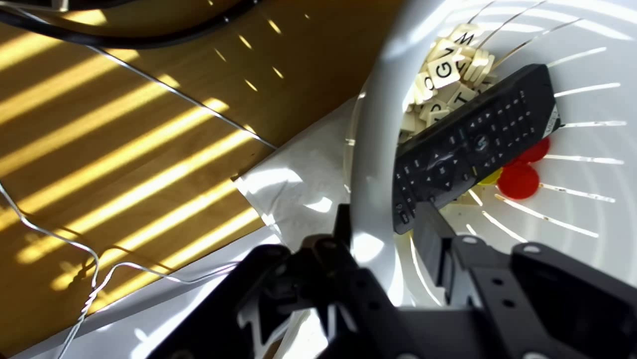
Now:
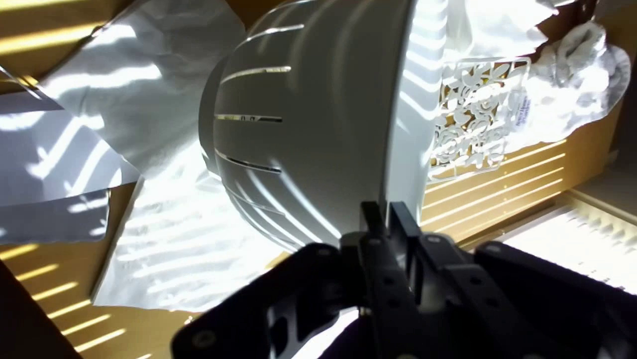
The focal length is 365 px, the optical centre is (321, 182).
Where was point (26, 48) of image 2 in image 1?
[122, 253]
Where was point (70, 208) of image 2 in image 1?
out of view
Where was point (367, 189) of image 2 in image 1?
moved
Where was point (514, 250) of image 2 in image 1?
on the gripper
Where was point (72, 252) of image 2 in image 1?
out of view
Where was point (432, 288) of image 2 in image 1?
on the gripper
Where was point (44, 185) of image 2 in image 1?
out of view
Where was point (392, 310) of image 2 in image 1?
on the gripper
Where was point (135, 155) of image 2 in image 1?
hidden
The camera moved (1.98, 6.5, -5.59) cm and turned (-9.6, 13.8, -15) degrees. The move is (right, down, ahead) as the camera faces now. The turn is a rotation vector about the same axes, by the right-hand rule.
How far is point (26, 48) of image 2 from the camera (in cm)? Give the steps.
Match in image 1: (122, 253)
Lens distortion: small
Corrected for the turn = (122, 253) rotated by (9.6, -13.8, 15) degrees = (-16, 123)
Disparity in y = 123 − 48 = 75 px
Pixels from centre = 123 − 182 = -59 px
Depth = (focal length × move down − pixels from centre × move ahead) ÷ disparity = (365 × 6.5 − (-59) × (-5.59)) ÷ 75 = (2372.5 − 329.81) ÷ 75 = 2042.69 ÷ 75 = 27.2 cm
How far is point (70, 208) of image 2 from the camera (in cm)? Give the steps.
Match in image 1: out of view, so can't triangulate
Estimated depth ≈ 32.0 cm
